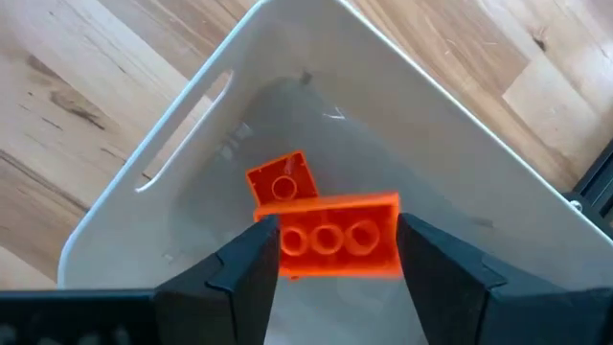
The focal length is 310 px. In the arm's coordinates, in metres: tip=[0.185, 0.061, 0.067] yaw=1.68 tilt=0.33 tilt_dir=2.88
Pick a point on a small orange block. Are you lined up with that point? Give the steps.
Small orange block: pixel (280, 181)
Spot straight below the gripper: (334, 218)
Offset right in the picture ≈ -0.021 m
Offset up in the picture ≈ 0.011 m
Picture right, in the arm's axes = (cos(yaw), sin(yaw)) = (cos(1.68), sin(1.68)) = (-0.109, 0.994)
Picture up, in the arm's axes = (-sin(yaw), cos(yaw)) = (-0.994, -0.109)
Move = offset right × picture right + offset up × picture up = -0.021 × (-0.109, 0.994) + 0.011 × (-0.994, -0.109) = (-0.009, -0.022) m
Goal = tip + move = (0.185, 0.061) + (-0.009, -0.022) = (0.176, 0.039) m
Distance to move = √((-0.009)² + (-0.022)²) = 0.024 m
Lined up (within 0.02 m)? 0.024 ≥ 0.02, so no
